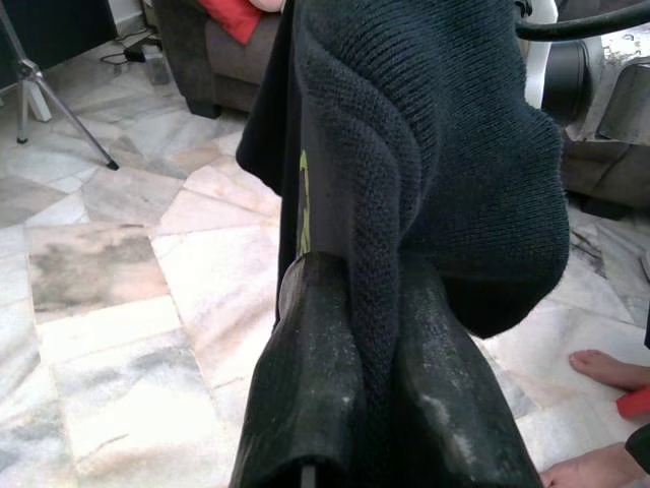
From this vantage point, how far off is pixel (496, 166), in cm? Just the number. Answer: 9
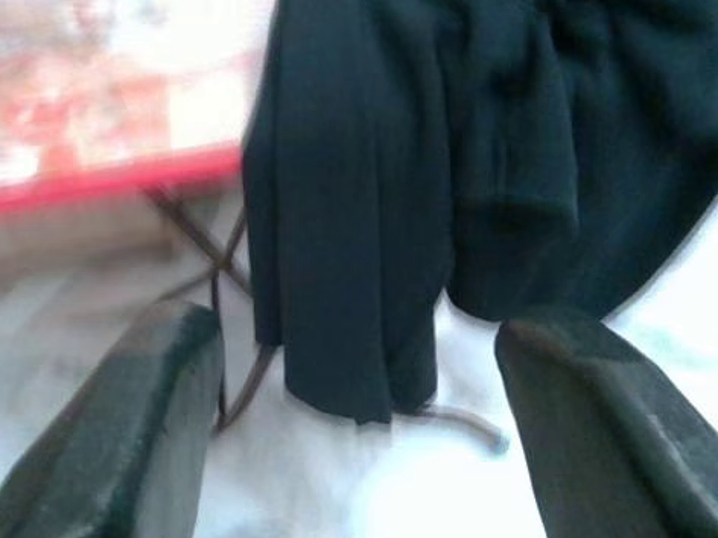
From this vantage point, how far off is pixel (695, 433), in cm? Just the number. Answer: 6
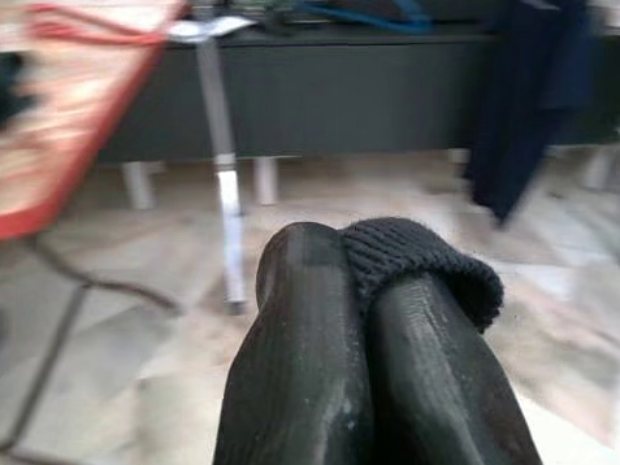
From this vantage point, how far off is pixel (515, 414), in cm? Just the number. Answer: 7
